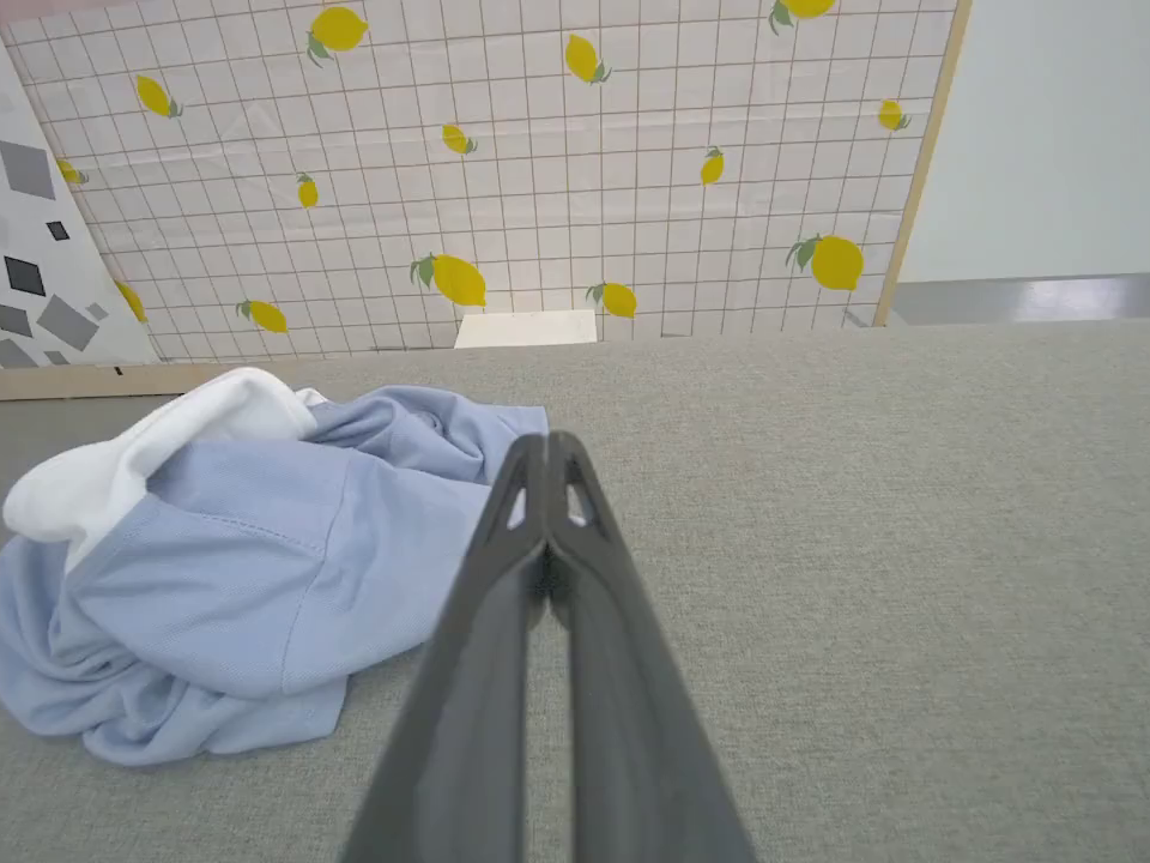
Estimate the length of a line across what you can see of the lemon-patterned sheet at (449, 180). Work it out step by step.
Physical size ~ 125.8 cm
Edges: (67, 180), (909, 180)
Apparent size = 909 - 67 = 842 px
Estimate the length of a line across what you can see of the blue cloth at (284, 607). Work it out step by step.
Physical size ~ 12.0 cm
Edges: (235, 441), (322, 735)
Apparent size = sqrt((322 - 235)**2 + (735 - 441)**2) = 307 px
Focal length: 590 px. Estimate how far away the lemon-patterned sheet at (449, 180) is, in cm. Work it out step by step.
Depth = focal length * physical size / apparent size = 590 * 125.8 / 842 = 88.1 cm
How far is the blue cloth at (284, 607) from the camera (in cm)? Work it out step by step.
Depth = focal length * physical size / apparent size = 590 * 12.0 / 307 = 23.1 cm
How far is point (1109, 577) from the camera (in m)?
0.241
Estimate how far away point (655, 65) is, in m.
0.761
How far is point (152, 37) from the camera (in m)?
0.761
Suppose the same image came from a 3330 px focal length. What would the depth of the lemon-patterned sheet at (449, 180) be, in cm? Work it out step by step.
Depth = focal length * physical size / apparent size = 3330 * 125.8 / 842 = 497.5 cm
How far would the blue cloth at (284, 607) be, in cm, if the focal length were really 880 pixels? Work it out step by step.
Depth = focal length * physical size / apparent size = 880 * 12.0 / 307 = 34.4 cm
